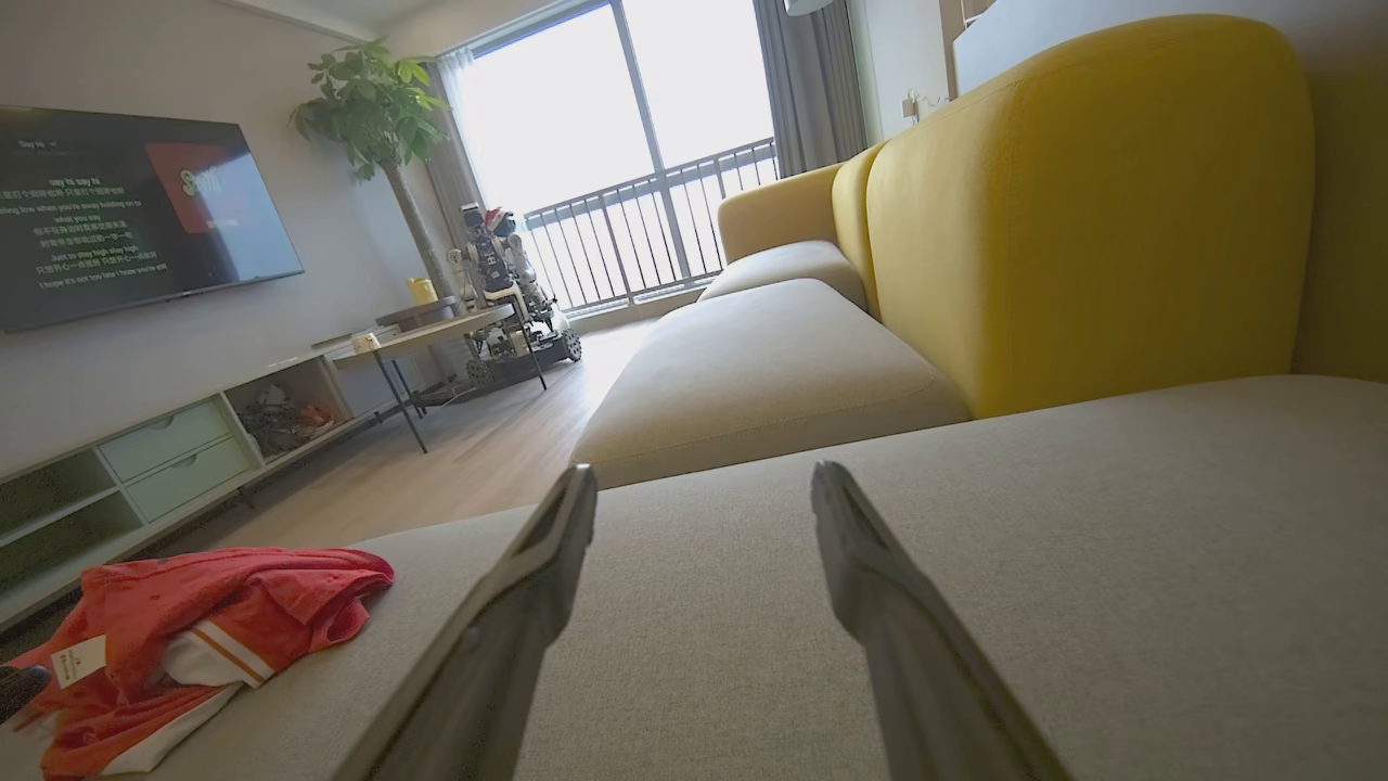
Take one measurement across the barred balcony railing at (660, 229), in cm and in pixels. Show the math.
True size ~ 73.6 cm
Opposite edges: (644, 176), (679, 288)
Size in the image = sqrt((679 - 644)**2 + (288 - 176)**2) = 117 px
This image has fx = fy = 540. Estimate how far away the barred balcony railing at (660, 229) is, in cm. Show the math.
Depth = focal length * true size / size in the image = 540 * 73.6 / 117 = 339.7 cm
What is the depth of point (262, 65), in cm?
242.1
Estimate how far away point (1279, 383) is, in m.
0.429
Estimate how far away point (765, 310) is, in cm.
125.3
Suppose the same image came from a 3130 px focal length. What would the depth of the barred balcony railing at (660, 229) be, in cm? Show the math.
Depth = focal length * true size / size in the image = 3130 * 73.6 / 117 = 1969.0 cm
